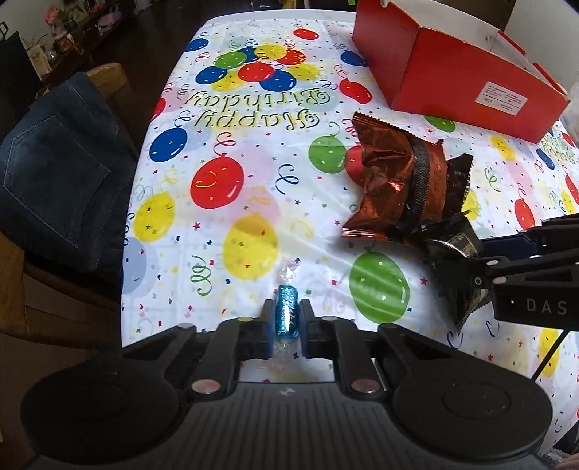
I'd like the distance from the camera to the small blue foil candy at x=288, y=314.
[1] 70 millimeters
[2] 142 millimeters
[2] 142 millimeters
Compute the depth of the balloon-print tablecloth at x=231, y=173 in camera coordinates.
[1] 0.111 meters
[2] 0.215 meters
[2] 0.215 meters
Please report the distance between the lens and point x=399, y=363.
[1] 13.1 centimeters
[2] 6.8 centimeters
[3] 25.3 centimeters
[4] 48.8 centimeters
[2] 6.8 centimeters
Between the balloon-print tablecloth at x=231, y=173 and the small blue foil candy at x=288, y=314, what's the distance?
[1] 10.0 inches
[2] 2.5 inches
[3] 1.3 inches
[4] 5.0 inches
[4] 5.0 inches
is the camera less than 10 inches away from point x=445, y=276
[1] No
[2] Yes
[2] Yes
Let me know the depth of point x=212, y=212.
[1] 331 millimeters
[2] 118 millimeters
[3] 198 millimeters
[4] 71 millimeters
[3] 198 millimeters
